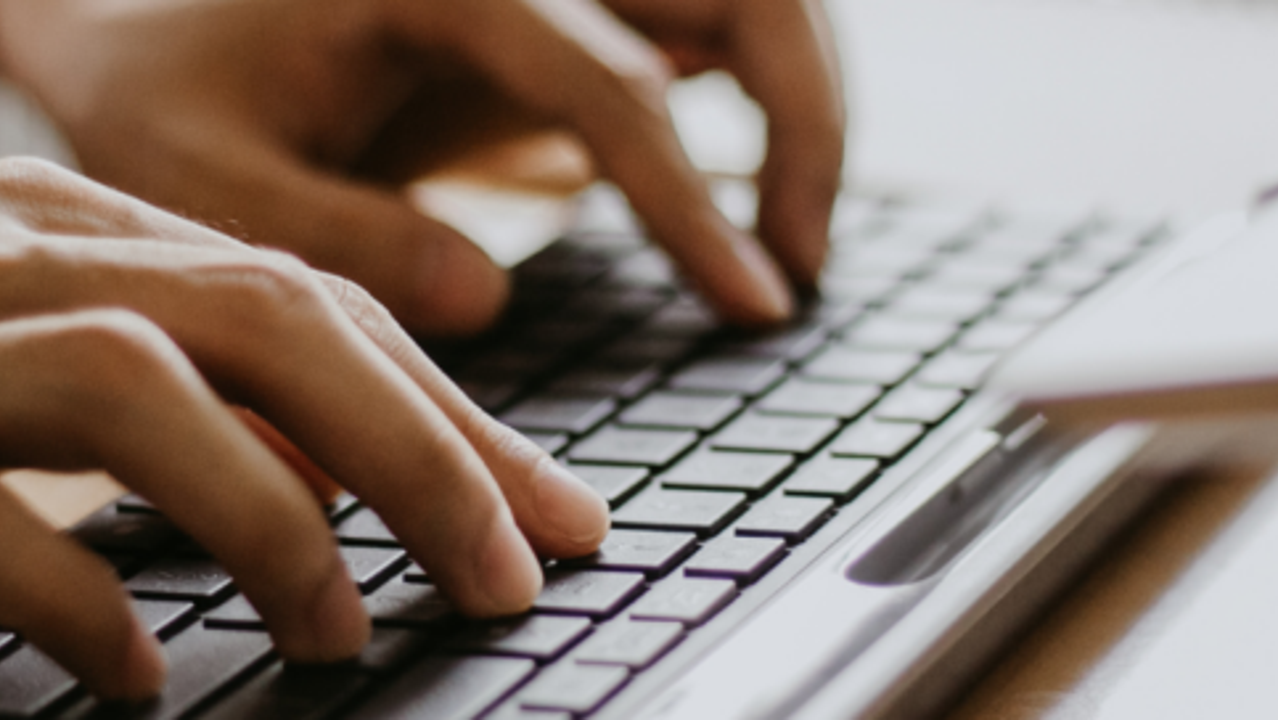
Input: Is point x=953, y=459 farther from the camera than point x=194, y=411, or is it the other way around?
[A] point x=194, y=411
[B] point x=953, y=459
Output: B
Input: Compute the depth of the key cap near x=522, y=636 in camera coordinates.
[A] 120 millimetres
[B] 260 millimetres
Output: B
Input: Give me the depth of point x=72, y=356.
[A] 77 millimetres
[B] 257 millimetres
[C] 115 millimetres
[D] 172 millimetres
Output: B
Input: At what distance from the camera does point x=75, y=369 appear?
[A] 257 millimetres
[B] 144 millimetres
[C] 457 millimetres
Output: A
